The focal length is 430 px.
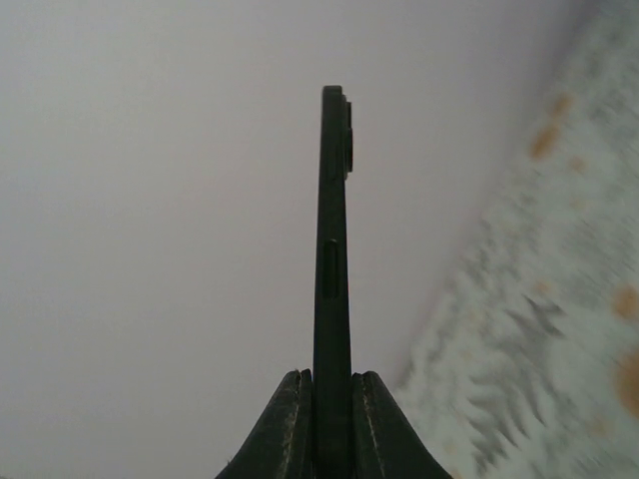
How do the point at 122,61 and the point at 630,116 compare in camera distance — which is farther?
the point at 122,61

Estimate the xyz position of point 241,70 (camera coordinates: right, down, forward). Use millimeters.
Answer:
(-79, -170, 433)

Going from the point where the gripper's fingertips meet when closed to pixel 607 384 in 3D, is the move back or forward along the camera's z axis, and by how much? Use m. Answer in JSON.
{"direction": "forward", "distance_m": 0.181}

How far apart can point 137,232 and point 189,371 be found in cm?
18.3

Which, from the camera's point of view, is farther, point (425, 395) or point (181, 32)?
point (425, 395)

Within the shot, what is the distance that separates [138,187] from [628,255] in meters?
0.45

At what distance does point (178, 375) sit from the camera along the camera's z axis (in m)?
0.53

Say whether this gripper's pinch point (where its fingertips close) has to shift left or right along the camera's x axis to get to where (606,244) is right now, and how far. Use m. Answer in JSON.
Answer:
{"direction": "right", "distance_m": 0.211}

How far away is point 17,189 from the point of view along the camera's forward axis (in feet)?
1.48

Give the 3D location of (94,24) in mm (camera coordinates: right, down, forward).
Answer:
(-216, -207, 412)

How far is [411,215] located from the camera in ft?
1.62

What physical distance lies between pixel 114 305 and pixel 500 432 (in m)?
0.42

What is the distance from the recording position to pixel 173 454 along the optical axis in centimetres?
56.1

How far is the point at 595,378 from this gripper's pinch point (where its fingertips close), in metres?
0.27

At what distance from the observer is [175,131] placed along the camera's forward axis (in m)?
0.45

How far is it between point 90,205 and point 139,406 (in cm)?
25.6

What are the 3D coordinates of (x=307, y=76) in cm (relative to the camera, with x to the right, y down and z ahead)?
(-1.3, -16.7, 44.0)

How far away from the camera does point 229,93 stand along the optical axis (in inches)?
17.26

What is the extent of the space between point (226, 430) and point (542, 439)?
0.39 meters

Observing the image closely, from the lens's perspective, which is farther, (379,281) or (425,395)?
(379,281)

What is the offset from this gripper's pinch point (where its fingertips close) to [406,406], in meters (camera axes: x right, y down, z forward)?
(0.099, 0.160, 0.406)

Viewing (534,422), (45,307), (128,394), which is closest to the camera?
(534,422)

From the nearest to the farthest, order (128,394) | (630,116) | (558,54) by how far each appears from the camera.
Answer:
1. (630,116)
2. (558,54)
3. (128,394)

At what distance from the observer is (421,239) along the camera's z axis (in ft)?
1.66

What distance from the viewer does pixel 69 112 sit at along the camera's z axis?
1.423ft

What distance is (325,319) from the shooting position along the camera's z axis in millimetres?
89

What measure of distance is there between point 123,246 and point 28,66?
0.650 ft
